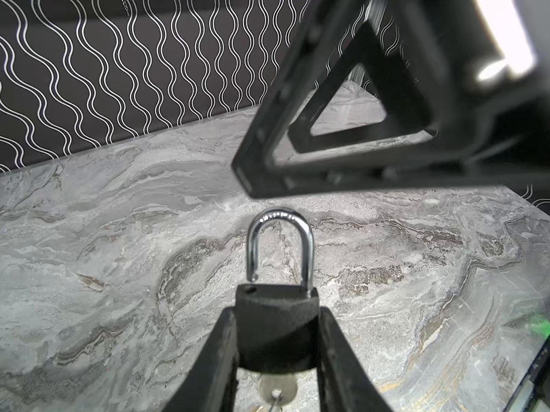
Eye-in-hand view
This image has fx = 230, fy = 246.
1. Could you estimate how far the black padlock seen at column 276, row 331 is from the camera?
1) 0.04 m
2) 0.01 m
3) 0.09 m
4) 0.02 m
3)
2. depth from camera for the silver key seen at column 278, row 387
1) 0.16 m
2) 0.10 m
3) 0.26 m
2)
3. Is the distance from the camera to the surface at column 471, row 327 smaller than the distance from the camera to the surface at column 68, row 177?
1) No
2) Yes
2)
4. Seen from the camera, which is farther off, the surface at column 171, row 335 or the surface at column 364, row 254?
1) the surface at column 171, row 335
2) the surface at column 364, row 254
2)
